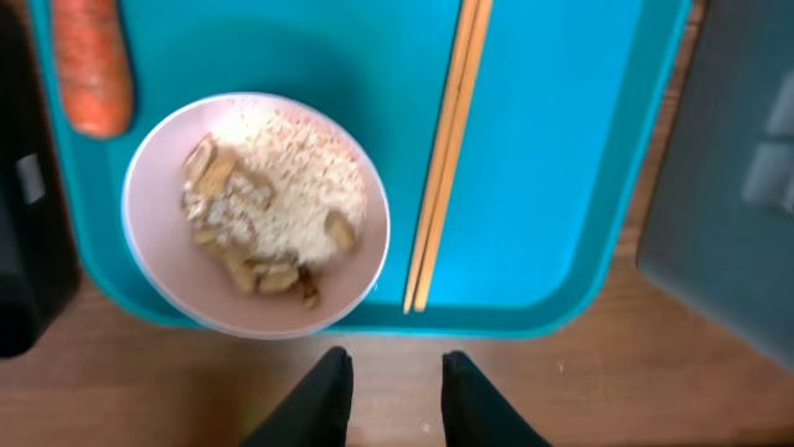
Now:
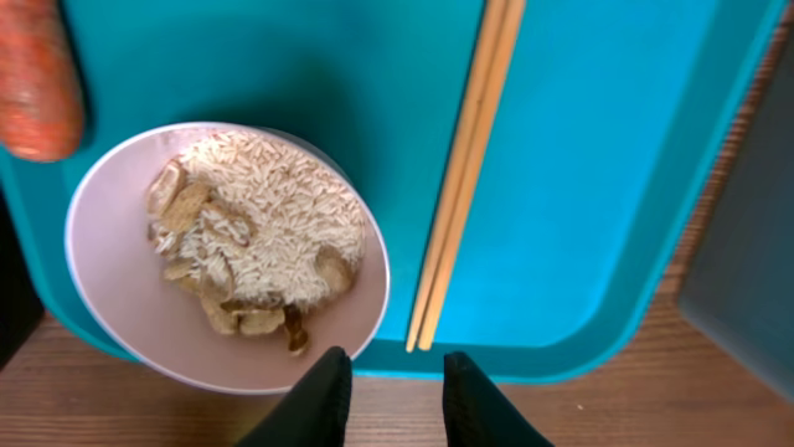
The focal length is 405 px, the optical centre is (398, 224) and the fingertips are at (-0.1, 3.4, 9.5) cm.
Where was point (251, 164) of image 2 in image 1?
[272, 138]
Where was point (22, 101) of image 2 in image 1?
[91, 85]
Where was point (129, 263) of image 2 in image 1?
[167, 231]
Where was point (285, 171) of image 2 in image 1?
[301, 144]
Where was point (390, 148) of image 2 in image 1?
[387, 125]
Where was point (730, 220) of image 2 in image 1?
[670, 185]
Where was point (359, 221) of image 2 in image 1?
[361, 188]
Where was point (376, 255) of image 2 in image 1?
[377, 216]
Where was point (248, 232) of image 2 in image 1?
[270, 196]
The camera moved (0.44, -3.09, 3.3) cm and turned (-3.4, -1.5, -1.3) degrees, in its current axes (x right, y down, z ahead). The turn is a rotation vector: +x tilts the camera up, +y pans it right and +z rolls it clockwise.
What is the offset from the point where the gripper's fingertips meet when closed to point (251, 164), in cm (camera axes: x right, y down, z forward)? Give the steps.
In image 1: (272, 138)
Lens distortion: small
With the camera's turn undone = (272, 138) rotated by (3.4, 1.5, 1.3) degrees = (284, 111)
Disparity in y = 111 − 164 = -53 px
Pixels from centre = 111 − 224 = -113 px
Depth = (focal length × move down − pixels from centre × move ahead) / disparity = (405 × (-3.09) − (-113) × 3.3) / (-53) = (-1251.45 − (-372.9)) / (-53) = -878.55 / (-53) = 16.6 cm
Right of the camera = (x − centre x) × depth / focal length = (251 − 398) × 16.6 / 405 = -6.0 cm
Down from the camera = (y − centre y) × depth / focal length = (164 − 224) × 16.6 / 405 = -2.5 cm
From the fingertips = (right, down, depth) − fingertips = (-6.0, -2.5, 16.6) − (-0.1, 3.4, 9.5) = (-5.9, -5.9, 7.1) cm
If I closed now, would that point be between the fingertips? no
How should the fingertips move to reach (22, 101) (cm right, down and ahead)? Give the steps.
In image 1: (91, 85)
Lens distortion: small
With the camera's turn undone = (91, 85) rotated by (3.4, 1.5, 1.3) degrees = (104, 54)
Disparity in x = 104 − 22 = 82 px
Pixels from centre = 104 − 398 = -294 px
Depth = (focal length × move right − pixels from centre × move ahead) / disparity = (405 × 0.44 − (-294) × 3.3) / 82 = (178.2 − (-970.2)) / 82 = 1148.4 / 82 = 14.0 cm
Right of the camera = (x − centre x) × depth / focal length = (22 − 398) × 14.0 / 405 = -13.0 cm
Down from the camera = (y − centre y) × depth / focal length = (101 − 224) × 14.0 / 405 = -4.3 cm
From the fingertips = (right, down, depth) − fingertips = (-13.0, -4.3, 14.0) − (-0.1, 3.4, 9.5) = (-12.9, -7.7, 4.5) cm
If I closed now, would that point be between the fingertips? no
